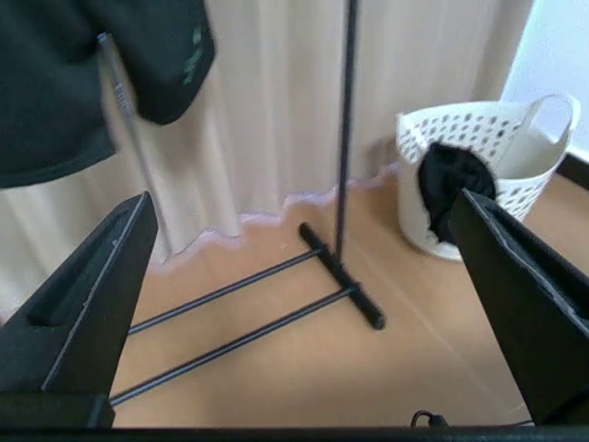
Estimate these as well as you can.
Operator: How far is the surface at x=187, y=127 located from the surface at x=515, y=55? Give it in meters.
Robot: Roughly 1.19 meters.
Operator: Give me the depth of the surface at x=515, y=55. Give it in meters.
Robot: 1.44 meters from the camera.
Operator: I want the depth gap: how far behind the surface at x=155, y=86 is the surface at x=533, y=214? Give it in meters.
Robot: By about 0.70 meters.
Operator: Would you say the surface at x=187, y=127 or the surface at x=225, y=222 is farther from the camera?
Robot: The farther one is the surface at x=225, y=222.
